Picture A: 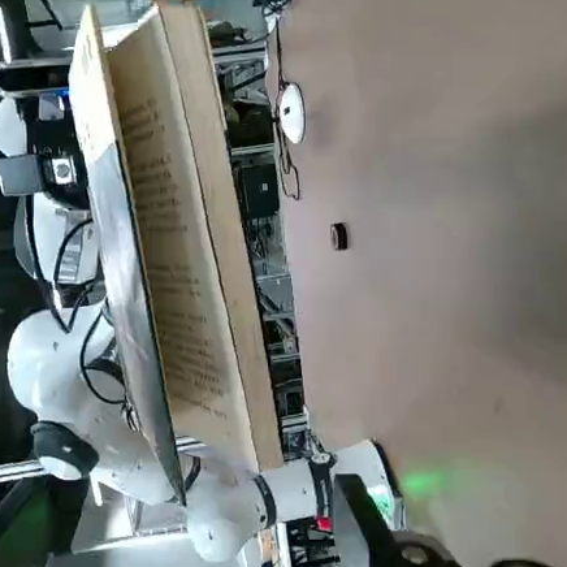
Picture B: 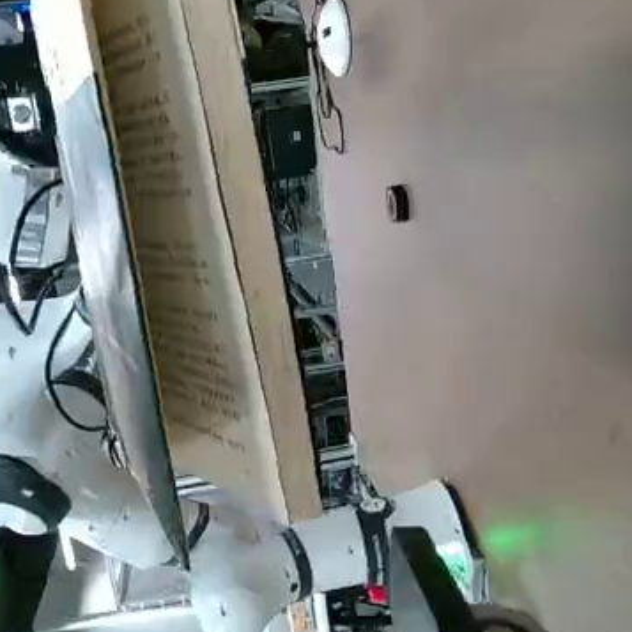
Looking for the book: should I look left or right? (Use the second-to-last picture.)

Left.

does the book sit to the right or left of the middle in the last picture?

Left.

